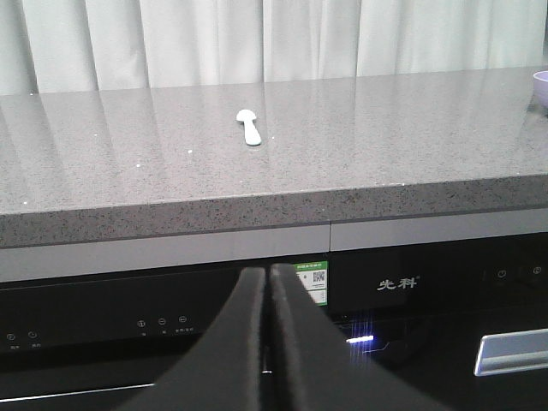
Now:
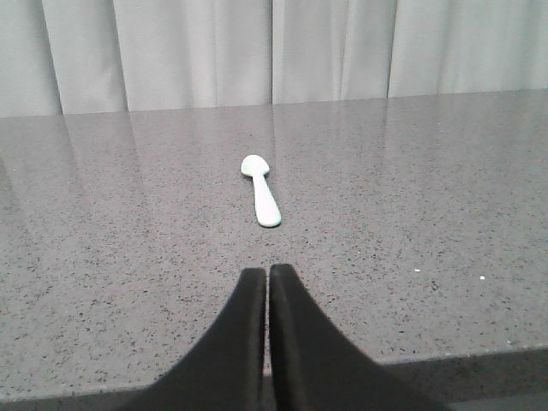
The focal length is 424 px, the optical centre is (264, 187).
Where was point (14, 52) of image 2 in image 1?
[62, 42]
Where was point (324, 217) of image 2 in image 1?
[289, 141]
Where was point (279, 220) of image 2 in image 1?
[260, 142]
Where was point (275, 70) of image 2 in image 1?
[265, 55]
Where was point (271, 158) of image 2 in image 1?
[260, 113]
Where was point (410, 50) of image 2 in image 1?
[372, 38]
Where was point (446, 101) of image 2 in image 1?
[400, 78]
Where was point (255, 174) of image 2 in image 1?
[246, 120]
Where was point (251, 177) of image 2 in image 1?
[243, 122]
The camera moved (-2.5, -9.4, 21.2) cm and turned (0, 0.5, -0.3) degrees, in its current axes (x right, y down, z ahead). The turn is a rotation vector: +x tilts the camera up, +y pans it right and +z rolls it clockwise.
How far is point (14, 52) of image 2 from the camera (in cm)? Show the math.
In image 1: (62, 42)
Lens distortion: small
Without the rotation = (62, 42) rotated by (0, -0.5, 0.3) degrees = (58, 40)
Shift in x = 58 − 14 = 44 px
Pixels from centre = 58 − 264 = -206 px
Depth = (focal length × move right − pixels from centre × move ahead) / shift = (424 × (-2.5) − (-206) × 21.2) / 44 = (-1060 − (-4367.2)) / 44 = 3307.2 / 44 = 75.2 cm
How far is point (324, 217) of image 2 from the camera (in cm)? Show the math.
In image 1: (289, 141)
Lens distortion: small
Without the rotation = (289, 141) rotated by (0, -0.5, 0.3) degrees = (286, 141)
Shift in y = 141 − 217 = -76 px
Pixels from centre = 141 − 187 = -46 px
Depth = (focal length × move down − pixels from centre × move ahead) / shift = (424 × (-9.4) − (-46) × 21.2) / (-76) = (-3985.6 − (-975.2)) / (-76) = -3010.4 / (-76) = 39.6 cm
